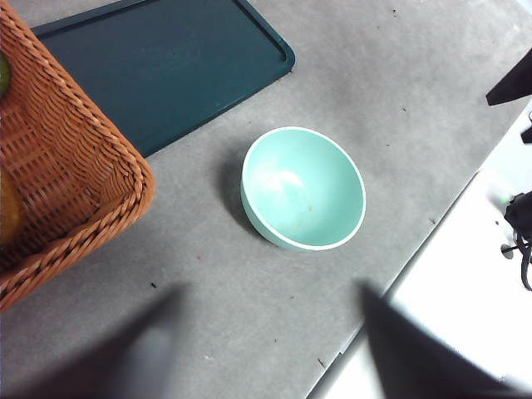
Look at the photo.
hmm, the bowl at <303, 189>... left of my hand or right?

Right.

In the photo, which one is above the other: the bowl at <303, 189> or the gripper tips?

The bowl at <303, 189>.

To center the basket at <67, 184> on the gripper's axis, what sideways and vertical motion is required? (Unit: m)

Left by 0.167m, down by 0.025m.

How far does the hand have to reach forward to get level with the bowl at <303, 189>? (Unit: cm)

27.2cm.

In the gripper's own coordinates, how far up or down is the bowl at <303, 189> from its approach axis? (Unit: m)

Down by 0.058m.

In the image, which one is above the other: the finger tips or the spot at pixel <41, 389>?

The finger tips.

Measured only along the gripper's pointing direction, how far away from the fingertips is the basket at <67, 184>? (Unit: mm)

189mm.

